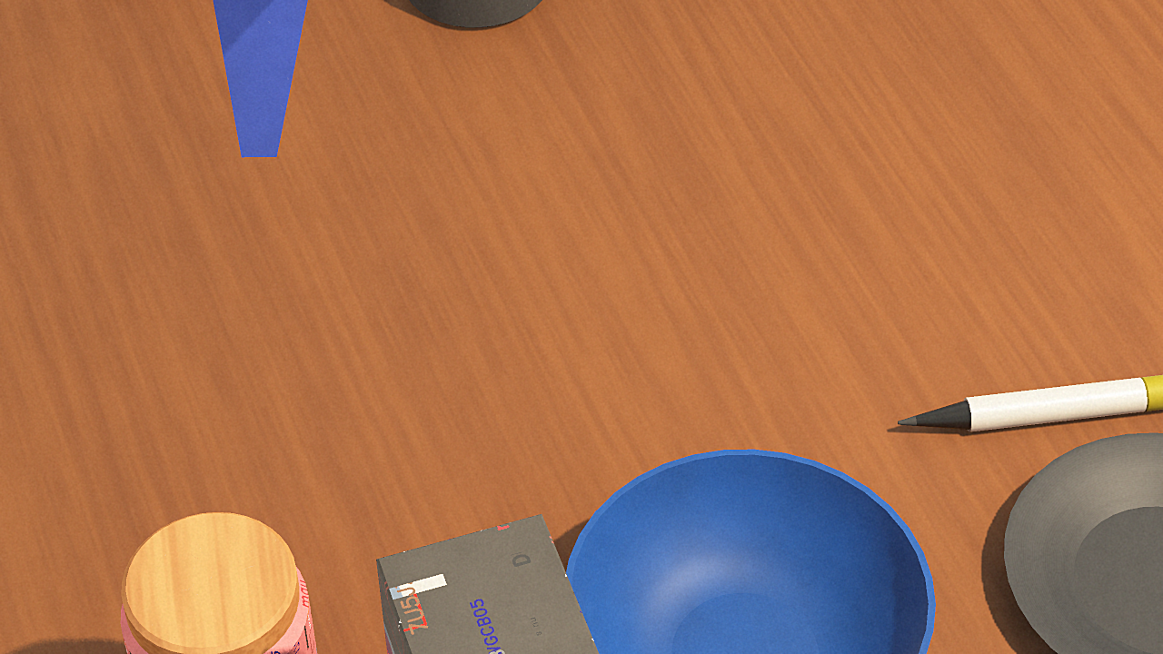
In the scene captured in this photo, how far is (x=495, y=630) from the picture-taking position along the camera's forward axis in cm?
89.9

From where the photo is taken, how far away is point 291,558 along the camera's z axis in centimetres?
99.3

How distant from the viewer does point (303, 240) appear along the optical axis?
4.129 ft

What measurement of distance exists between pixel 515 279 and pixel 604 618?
21.6 centimetres

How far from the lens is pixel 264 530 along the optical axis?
1001mm

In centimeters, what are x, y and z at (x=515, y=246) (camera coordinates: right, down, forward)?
(-3.2, -3.9, 125.4)

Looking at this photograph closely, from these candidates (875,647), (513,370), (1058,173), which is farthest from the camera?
(1058,173)

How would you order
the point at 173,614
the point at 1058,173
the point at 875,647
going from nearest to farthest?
the point at 173,614, the point at 875,647, the point at 1058,173

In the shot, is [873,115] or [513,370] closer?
[513,370]

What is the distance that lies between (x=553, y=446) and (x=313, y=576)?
126 mm

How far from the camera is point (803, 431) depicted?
1177 mm

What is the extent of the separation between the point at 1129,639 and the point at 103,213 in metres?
0.53

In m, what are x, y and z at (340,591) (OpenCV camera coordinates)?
(-0.104, 0.114, 1.121)

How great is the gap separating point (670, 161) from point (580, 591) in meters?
0.29

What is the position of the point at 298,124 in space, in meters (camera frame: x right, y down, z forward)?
(-0.143, -0.102, 1.311)

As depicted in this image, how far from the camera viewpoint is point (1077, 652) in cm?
107.8

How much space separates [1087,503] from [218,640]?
0.40 metres

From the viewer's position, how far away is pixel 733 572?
3.671 ft

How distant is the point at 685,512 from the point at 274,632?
21.4 cm

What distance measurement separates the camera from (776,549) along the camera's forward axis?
1.12 m

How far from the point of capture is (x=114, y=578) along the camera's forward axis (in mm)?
1127

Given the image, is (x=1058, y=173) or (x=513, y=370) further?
(x=1058, y=173)

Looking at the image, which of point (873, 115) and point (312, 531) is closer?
point (312, 531)
